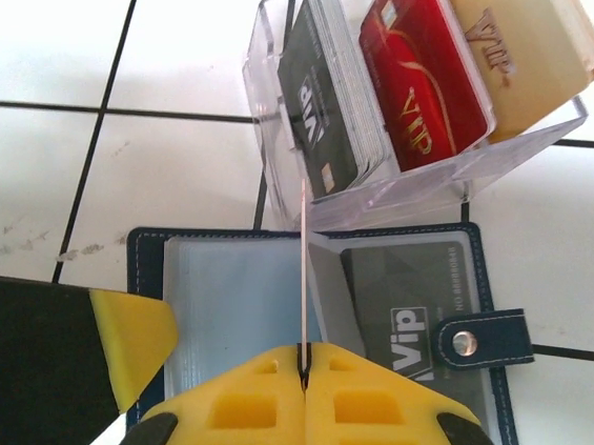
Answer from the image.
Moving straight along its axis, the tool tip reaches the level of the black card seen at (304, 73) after 131 millimetres.
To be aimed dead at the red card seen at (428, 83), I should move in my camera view up.
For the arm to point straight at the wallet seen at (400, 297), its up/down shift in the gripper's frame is 39 millimetres down.
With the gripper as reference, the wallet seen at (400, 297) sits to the right.
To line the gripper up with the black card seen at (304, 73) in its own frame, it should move 1 millimetre to the right and 47 millimetres up.
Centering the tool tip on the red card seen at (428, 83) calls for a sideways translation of 51 millimetres to the right.
